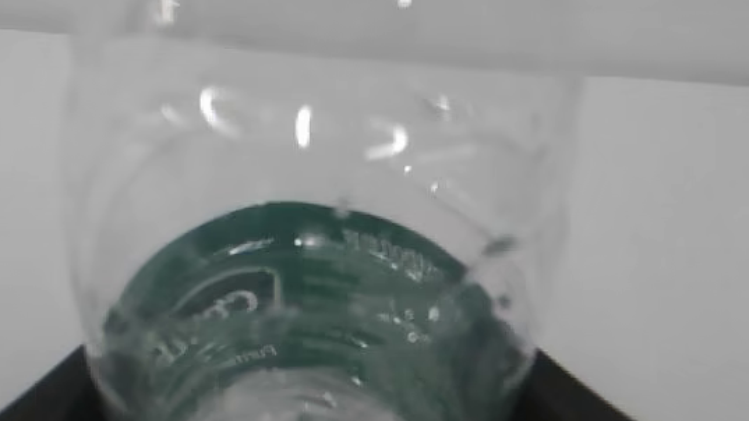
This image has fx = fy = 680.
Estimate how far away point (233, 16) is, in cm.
37.2
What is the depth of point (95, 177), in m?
0.272
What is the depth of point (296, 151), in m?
0.310
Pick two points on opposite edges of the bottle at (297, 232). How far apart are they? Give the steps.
True span ≈ 17.8 cm
Endpoints: (69, 232), (562, 232)
Span in pixels = 562 - 69 = 493 px
